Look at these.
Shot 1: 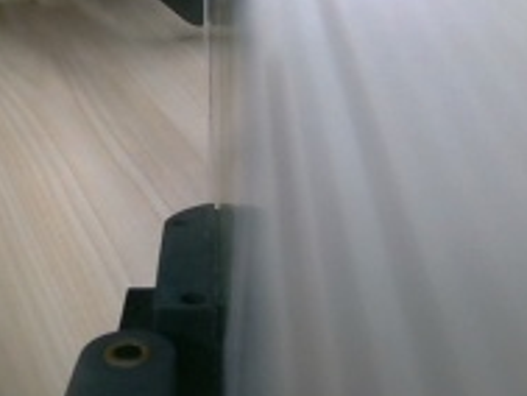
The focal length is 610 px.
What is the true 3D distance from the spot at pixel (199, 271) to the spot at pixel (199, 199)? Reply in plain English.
roughly 134 mm
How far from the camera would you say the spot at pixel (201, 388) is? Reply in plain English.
About 76 mm.
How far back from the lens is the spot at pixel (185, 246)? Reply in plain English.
Around 91 mm.
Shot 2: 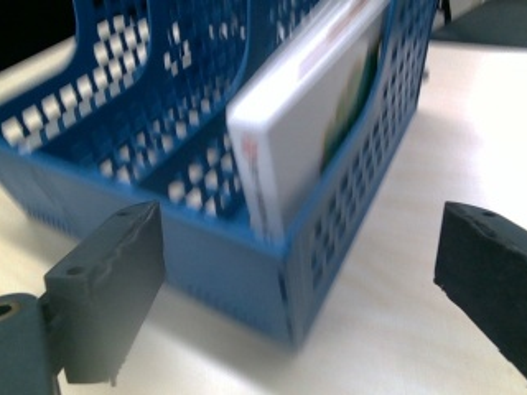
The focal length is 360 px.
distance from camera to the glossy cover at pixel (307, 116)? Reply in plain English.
I'd say 148 mm.
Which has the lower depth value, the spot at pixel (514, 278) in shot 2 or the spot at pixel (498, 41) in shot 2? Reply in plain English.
The spot at pixel (514, 278) in shot 2 is closer.
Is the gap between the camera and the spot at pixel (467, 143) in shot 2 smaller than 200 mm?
no
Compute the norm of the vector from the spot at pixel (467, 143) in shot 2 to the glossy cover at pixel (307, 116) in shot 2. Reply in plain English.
About 209 mm, straight-line.
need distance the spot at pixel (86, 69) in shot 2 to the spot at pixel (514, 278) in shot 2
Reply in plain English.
Best guess: 334 mm.
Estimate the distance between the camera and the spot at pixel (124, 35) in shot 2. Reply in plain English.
Roughly 327 mm from the viewpoint.
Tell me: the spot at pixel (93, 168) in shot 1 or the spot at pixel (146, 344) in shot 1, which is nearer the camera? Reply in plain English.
Closer: the spot at pixel (146, 344) in shot 1
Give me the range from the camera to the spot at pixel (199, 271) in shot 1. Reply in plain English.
The camera is 85 mm from the spot at pixel (199, 271) in shot 1.
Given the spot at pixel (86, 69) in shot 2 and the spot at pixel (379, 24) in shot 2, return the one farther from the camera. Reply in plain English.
The spot at pixel (86, 69) in shot 2, I'd say.
